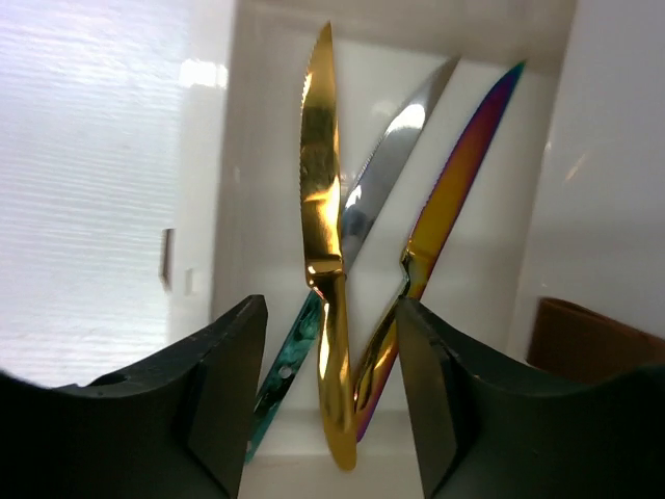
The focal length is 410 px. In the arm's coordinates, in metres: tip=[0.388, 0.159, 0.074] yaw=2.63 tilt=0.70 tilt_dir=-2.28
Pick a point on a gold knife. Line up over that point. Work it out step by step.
Gold knife: at (323, 187)
Where the gripper would land: (311, 269)
Gap right in the image ~ 0.007 m
Gap up in the image ~ 0.041 m
Image right, in the arm's axes = (cos(yaw), sin(yaw)) = (cos(2.63), sin(2.63)) = (-0.872, 0.490)
Image up, in the arm's axes = (-sin(yaw), cos(yaw)) = (-0.490, -0.872)
Move = gap right * image right + gap up * image up = 0.007 * (-0.872, 0.490) + 0.041 * (-0.490, -0.872) = (-0.026, -0.032) m
Target = tip + move = (0.388, 0.159) + (-0.026, -0.032) = (0.362, 0.127) m
Length of the move = sqrt((-0.026)**2 + (-0.032)**2) = 0.041 m
Lined up before moving (within 0.02 m)? 0.041 >= 0.02, so no
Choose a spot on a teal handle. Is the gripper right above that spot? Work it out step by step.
Teal handle: at (299, 340)
Where the gripper would land: (311, 269)
Gap right in the image ~ -0.007 m
Gap up in the image ~ -0.036 m
Image right, in the arm's axes = (cos(yaw), sin(yaw)) = (cos(2.63), sin(2.63)) = (-0.872, 0.490)
Image up, in the arm's axes = (-sin(yaw), cos(yaw)) = (-0.490, -0.872)
Move = gap right * image right + gap up * image up = -0.007 * (-0.872, 0.490) + (-0.036) * (-0.490, -0.872) = (0.024, 0.028) m
Target = tip + move = (0.388, 0.159) + (0.024, 0.028) = (0.412, 0.187) m
Length of the move = sqrt(0.024**2 + 0.028**2) = 0.037 m
Lined up (within 0.02 m)? 0.037 >= 0.02, so no
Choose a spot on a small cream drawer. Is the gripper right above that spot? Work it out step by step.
Small cream drawer: at (260, 187)
Where the gripper would land: (311, 269)
Gap right in the image ~ -0.024 m
Gap up in the image ~ 0.041 m
Image right, in the arm's axes = (cos(yaw), sin(yaw)) = (cos(2.63), sin(2.63)) = (-0.872, 0.490)
Image up, in the arm's axes = (-sin(yaw), cos(yaw)) = (-0.490, -0.872)
Move = gap right * image right + gap up * image up = -0.024 * (-0.872, 0.490) + 0.041 * (-0.490, -0.872) = (0.001, -0.048) m
Target = tip + move = (0.388, 0.159) + (0.001, -0.048) = (0.389, 0.111) m
Length of the move = sqrt(0.001**2 + (-0.048)**2) = 0.048 m
Lined up (within 0.02 m)? 0.048 >= 0.02, so no
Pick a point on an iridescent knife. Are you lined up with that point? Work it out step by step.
Iridescent knife: at (462, 177)
Where the gripper would land: (311, 269)
Gap right in the image ~ 0.080 m
Gap up in the image ~ 0.045 m
Image right, in the arm's axes = (cos(yaw), sin(yaw)) = (cos(2.63), sin(2.63)) = (-0.872, 0.490)
Image up, in the arm's axes = (-sin(yaw), cos(yaw)) = (-0.490, -0.872)
Move = gap right * image right + gap up * image up = 0.080 * (-0.872, 0.490) + 0.045 * (-0.490, -0.872) = (-0.092, 0.000) m
Target = tip + move = (0.388, 0.159) + (-0.092, 0.000) = (0.296, 0.159) m
Length of the move = sqrt((-0.092)**2 + 0.000**2) = 0.092 m
Lined up (within 0.02 m)? 0.092 >= 0.02, so no
